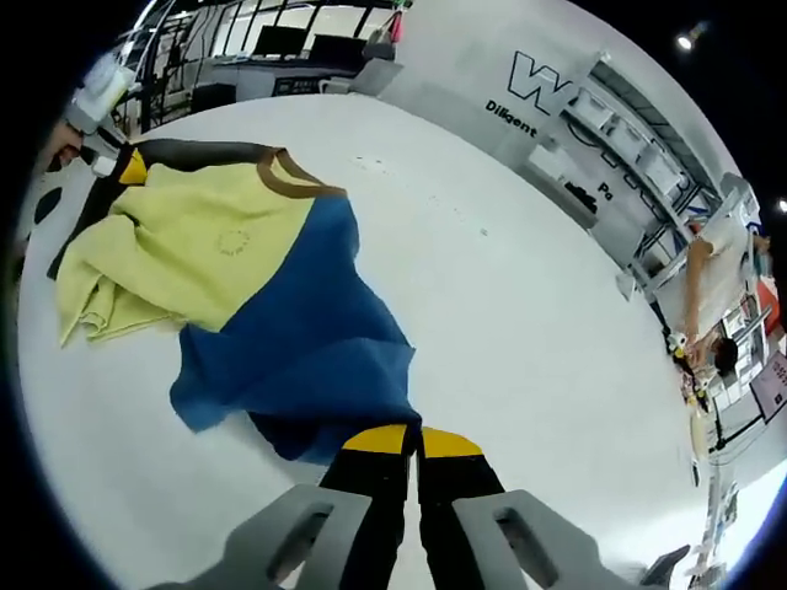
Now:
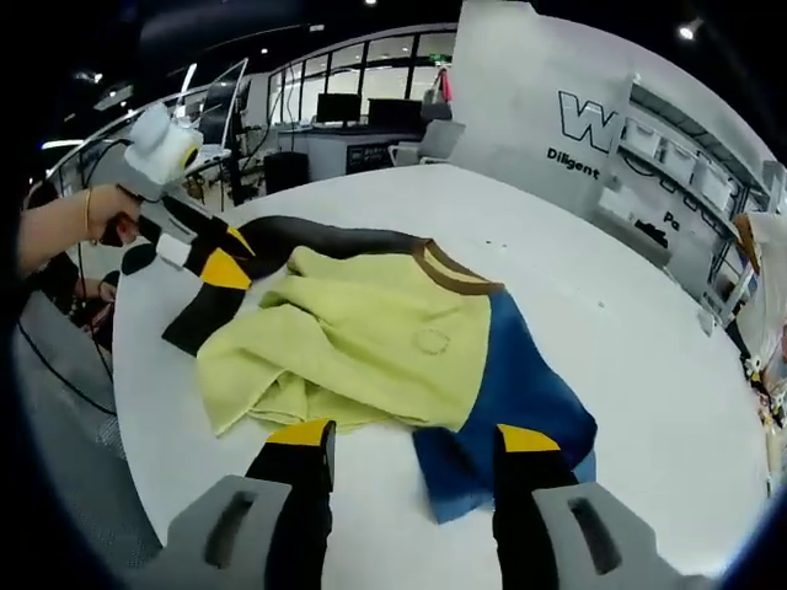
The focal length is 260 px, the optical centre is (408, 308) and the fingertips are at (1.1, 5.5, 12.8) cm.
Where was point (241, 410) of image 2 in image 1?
[74, 318]
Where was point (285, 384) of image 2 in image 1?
[101, 287]
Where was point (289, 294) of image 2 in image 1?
[124, 203]
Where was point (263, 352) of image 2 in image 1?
[89, 257]
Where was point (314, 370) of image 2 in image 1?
[115, 269]
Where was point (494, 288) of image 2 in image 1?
[328, 191]
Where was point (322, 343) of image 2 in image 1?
[131, 245]
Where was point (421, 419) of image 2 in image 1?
[184, 316]
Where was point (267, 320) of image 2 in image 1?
[100, 228]
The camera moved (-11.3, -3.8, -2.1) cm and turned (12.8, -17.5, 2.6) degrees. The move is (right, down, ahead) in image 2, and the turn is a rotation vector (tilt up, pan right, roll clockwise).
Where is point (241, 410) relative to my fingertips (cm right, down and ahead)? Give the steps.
Same point in image 1: (74, 318)
Lens distortion: too large to triangulate
Depth ~ 16.5 cm
Right of the camera ~ -13.4 cm
Down from the camera ~ 8.2 cm
From the fingertips = (right, down, depth) - fingertips = (-13.4, 8.2, 16.5) - (1.1, 5.5, 12.8) = (-14.5, 2.7, 3.7) cm
If I closed now, would that point be between the fingertips? no
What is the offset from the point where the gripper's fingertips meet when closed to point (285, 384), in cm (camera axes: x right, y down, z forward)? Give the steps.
Same point in image 1: (101, 287)
Lens distortion: too large to triangulate
Depth ~ 18.4 cm
Right of the camera ~ -9.8 cm
Down from the camera ~ 6.0 cm
From the fingertips = (right, down, depth) - fingertips = (-9.8, 6.0, 18.4) - (1.1, 5.5, 12.8) = (-10.9, 0.5, 5.6) cm
If I closed now, would that point be between the fingertips? no
